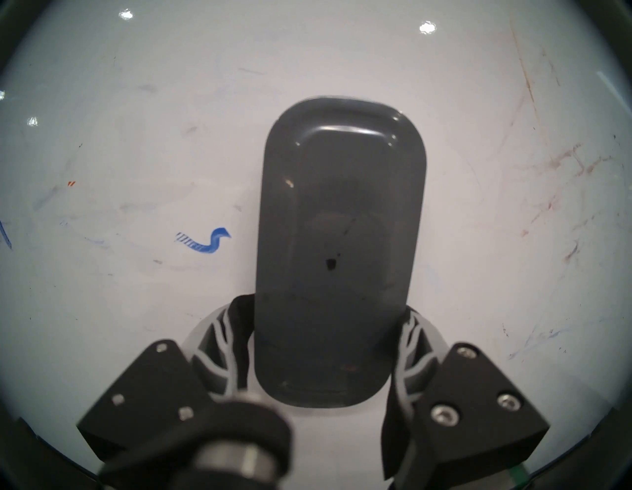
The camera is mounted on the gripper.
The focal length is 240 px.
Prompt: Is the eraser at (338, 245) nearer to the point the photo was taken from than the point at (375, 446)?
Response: Yes.

